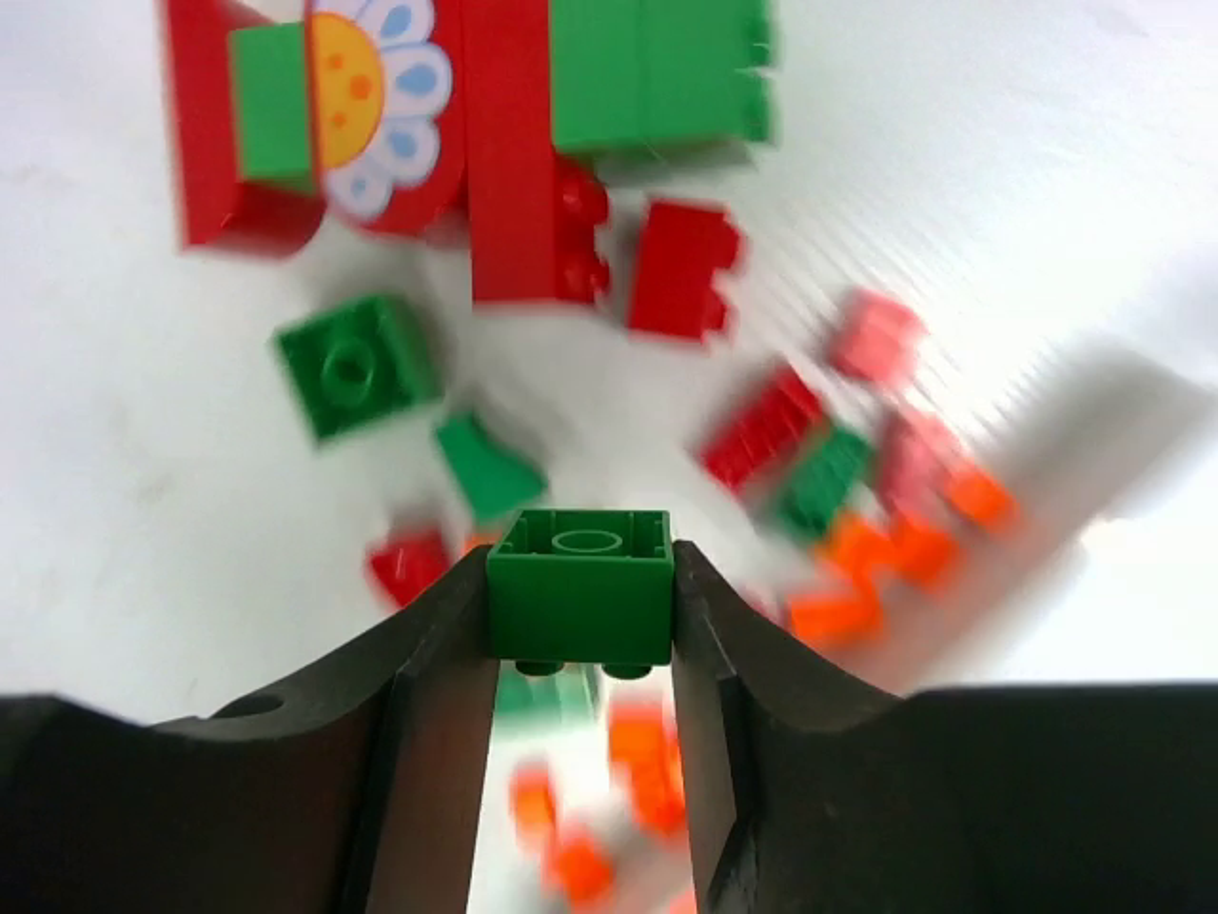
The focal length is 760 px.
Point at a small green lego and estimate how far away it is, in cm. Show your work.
Position in the image: (819, 486)
Edges: (790, 531), (856, 434)
Apparent size = sqrt((856 - 790)**2 + (531 - 434)**2) = 117 px
Real size ~ 3.0 cm
Depth = focal length * real size / apparent size = 760 * 3.0 / 117 = 19.5 cm
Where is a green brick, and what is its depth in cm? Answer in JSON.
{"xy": [269, 58], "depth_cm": 16.8}
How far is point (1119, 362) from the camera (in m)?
0.19
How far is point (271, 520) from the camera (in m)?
0.22
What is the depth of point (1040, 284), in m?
0.19
